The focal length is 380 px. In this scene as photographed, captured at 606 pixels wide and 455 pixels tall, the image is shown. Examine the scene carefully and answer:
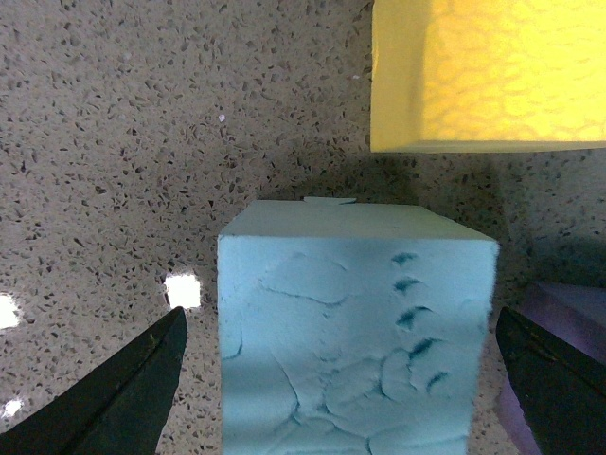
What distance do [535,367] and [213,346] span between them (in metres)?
0.10

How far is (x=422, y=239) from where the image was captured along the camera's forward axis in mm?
73

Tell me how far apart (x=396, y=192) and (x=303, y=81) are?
48 millimetres

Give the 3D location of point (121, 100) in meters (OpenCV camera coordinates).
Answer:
(-0.061, -0.044, 0.125)

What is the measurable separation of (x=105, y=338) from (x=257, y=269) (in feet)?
0.32

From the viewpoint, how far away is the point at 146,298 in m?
0.14

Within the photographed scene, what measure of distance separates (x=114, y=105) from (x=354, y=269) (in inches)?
4.04

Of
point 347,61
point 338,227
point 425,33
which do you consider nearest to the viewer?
point 425,33

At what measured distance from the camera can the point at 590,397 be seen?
0.07 metres

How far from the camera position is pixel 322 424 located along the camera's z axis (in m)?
0.08

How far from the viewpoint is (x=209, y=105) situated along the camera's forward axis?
0.12 metres

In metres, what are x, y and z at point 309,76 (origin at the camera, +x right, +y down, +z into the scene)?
(0.002, -0.051, 0.122)

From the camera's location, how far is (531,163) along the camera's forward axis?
12.5cm

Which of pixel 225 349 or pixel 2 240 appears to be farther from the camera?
pixel 2 240

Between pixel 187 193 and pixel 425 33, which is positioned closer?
pixel 425 33

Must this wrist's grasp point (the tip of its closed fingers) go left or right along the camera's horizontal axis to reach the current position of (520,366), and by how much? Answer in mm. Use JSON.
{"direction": "right", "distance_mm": 44}

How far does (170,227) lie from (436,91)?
0.10 metres

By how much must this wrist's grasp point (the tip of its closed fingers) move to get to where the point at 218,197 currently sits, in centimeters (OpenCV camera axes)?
(-3.7, -3.4, 3.0)

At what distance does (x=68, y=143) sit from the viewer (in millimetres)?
128

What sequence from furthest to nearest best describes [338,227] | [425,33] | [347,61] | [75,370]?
[75,370] > [347,61] > [338,227] > [425,33]

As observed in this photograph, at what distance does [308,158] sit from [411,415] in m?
0.08

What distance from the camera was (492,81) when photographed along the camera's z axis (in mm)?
60

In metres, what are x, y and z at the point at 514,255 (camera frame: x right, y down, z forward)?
(0.073, 0.008, 0.130)

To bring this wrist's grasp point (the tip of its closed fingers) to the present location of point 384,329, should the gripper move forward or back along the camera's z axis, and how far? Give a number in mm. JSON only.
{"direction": "back", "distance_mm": 24}

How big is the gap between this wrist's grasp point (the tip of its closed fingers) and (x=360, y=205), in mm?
41

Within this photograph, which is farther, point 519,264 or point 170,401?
point 519,264

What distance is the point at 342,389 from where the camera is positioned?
7.9 cm
